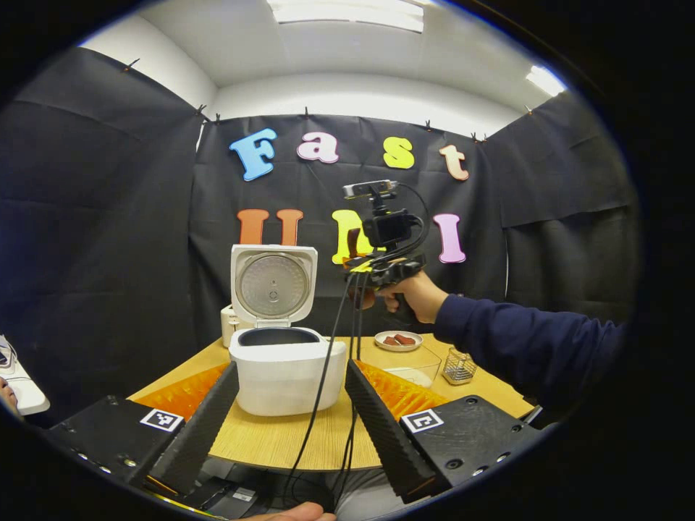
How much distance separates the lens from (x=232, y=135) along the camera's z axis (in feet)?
3.265

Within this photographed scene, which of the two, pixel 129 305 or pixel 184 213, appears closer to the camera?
pixel 129 305

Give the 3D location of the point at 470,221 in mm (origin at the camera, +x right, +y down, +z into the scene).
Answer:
(720, -247, 1175)

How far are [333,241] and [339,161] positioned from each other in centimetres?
49.4

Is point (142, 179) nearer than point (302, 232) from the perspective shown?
Yes

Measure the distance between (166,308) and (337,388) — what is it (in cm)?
84.7

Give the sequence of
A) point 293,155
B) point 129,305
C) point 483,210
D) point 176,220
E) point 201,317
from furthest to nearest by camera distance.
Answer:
point 483,210
point 293,155
point 201,317
point 176,220
point 129,305

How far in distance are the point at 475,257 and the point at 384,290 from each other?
1028mm

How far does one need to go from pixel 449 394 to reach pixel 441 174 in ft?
3.997

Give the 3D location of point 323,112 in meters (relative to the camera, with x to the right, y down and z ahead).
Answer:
(-0.086, -1.000, 1.105)

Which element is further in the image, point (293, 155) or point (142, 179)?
point (293, 155)

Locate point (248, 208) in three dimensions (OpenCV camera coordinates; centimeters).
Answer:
(-47.0, -29.1, 101.6)

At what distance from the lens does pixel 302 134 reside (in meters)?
1.081

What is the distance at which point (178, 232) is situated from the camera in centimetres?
83.4

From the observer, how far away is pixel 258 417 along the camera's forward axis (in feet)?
1.074

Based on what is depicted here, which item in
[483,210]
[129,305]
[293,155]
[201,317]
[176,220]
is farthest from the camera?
[483,210]

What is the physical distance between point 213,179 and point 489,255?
5.229ft

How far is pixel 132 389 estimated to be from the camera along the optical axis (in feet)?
1.549

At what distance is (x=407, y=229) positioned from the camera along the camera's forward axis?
0.401 m

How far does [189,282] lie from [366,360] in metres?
0.872

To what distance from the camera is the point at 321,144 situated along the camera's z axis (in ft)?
3.602

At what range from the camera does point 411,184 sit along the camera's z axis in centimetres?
116.9

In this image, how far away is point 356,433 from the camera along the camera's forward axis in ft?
1.017
